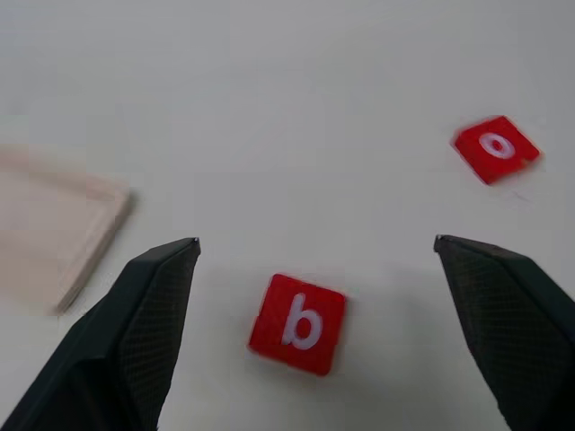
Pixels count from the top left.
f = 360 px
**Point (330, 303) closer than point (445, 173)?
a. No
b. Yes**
b

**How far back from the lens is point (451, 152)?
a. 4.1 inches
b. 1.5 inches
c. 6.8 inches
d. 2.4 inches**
c

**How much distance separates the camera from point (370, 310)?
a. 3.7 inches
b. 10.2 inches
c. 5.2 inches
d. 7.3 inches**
c

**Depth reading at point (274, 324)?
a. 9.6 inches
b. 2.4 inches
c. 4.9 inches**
c

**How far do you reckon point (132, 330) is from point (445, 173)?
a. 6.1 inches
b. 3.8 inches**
a

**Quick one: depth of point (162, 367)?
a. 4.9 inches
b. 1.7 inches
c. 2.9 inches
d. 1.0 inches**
c

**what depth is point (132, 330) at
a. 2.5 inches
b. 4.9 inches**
a

